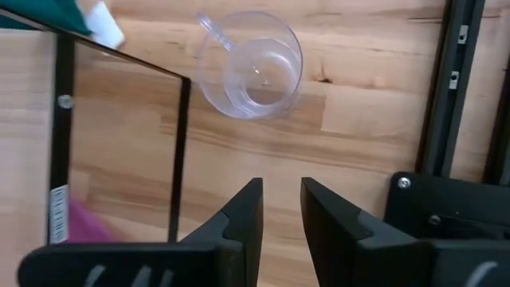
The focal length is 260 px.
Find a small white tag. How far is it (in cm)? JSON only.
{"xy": [100, 21], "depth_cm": 28.2}
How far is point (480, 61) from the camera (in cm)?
22.0
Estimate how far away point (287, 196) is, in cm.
26.1
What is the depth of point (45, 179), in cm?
13.8
